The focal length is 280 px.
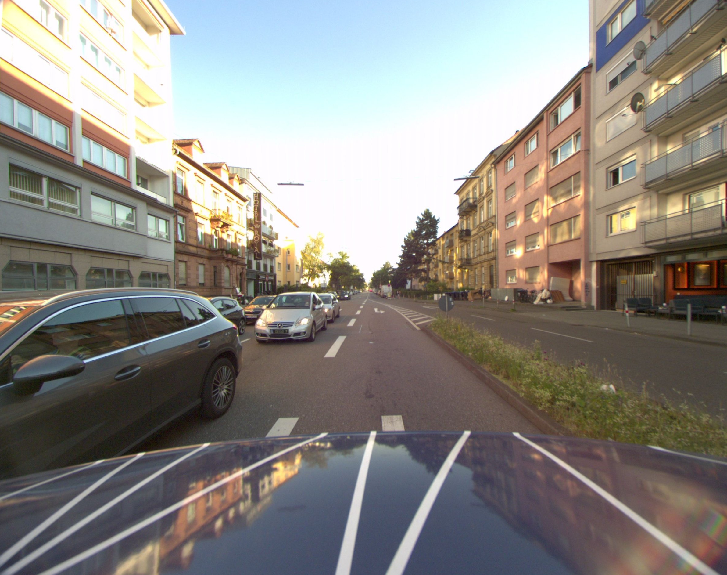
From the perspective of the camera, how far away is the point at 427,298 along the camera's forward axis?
41068 mm

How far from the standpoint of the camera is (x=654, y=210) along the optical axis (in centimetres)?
1330

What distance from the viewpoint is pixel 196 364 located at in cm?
322

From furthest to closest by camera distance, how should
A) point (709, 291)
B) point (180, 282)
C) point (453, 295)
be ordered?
point (453, 295)
point (180, 282)
point (709, 291)

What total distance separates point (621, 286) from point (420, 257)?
3426cm

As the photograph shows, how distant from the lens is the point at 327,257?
193ft

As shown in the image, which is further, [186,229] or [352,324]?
[186,229]

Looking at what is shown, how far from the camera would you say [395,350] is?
769 centimetres

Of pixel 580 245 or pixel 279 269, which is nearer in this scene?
pixel 580 245

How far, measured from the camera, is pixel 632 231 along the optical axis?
1459 centimetres

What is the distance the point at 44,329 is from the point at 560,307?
22.6 m

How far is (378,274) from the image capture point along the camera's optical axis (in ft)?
222

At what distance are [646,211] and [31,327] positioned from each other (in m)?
20.8

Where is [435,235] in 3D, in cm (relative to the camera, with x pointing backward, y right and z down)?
(-4806, 1276, -909)

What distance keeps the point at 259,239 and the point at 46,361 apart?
118 feet

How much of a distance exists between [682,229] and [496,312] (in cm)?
1029

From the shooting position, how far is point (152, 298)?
804 inches

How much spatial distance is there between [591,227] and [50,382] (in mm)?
23214

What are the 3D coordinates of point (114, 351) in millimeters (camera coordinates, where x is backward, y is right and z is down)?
(-2366, -2044, 528)

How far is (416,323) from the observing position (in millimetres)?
13216

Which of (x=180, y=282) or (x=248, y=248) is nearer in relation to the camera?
(x=180, y=282)

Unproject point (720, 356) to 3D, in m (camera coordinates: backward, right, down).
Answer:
(-6.77, 9.24, 1.77)

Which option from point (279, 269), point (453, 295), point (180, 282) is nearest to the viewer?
point (180, 282)
